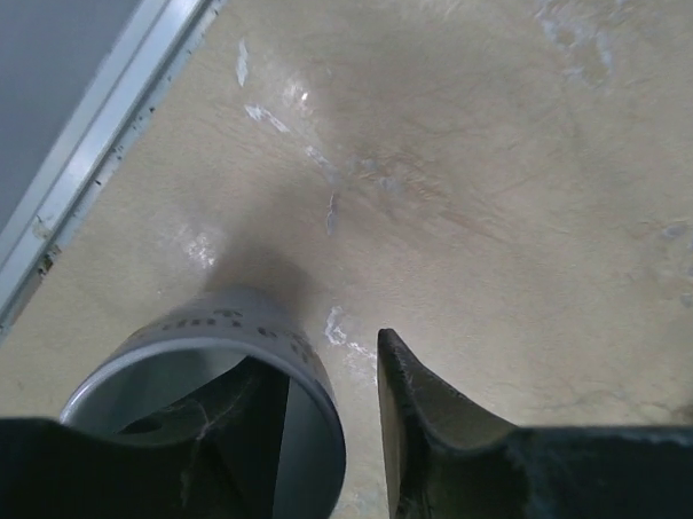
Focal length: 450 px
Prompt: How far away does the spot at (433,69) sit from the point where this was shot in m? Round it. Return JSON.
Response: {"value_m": 0.16}

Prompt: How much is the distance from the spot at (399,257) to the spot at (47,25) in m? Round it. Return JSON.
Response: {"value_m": 0.15}

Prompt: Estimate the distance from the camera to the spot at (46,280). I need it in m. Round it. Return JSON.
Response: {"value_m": 0.19}

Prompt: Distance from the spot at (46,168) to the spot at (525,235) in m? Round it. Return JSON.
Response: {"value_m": 0.19}

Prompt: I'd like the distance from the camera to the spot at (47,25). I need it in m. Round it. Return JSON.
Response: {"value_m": 0.15}

